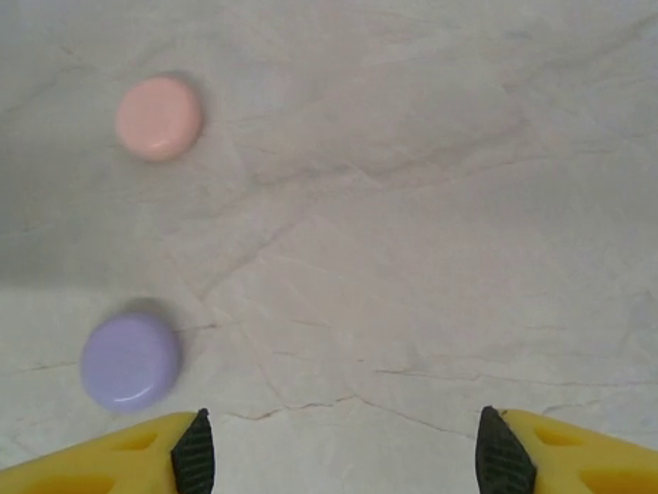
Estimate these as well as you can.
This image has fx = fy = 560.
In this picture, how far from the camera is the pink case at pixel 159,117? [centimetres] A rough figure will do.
31

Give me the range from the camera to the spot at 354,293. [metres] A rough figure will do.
0.29

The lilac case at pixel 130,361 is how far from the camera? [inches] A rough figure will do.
11

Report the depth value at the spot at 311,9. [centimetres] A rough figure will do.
33

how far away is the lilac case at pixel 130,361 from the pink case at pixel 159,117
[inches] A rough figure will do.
5

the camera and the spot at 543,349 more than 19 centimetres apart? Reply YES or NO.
YES

